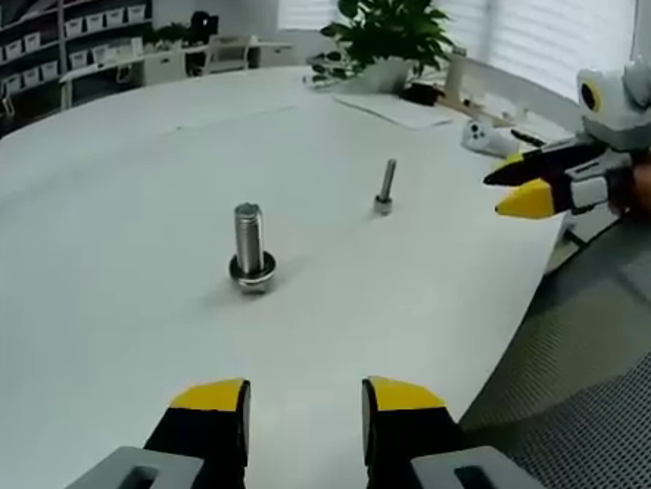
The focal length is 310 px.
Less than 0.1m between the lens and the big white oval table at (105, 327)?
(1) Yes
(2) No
(2)
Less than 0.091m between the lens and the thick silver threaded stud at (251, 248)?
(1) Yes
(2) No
(2)
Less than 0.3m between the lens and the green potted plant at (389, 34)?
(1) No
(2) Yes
(1)
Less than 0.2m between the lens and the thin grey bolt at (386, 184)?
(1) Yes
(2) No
(2)
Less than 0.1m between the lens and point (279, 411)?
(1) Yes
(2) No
(2)
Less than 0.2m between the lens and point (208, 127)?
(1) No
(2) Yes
(1)
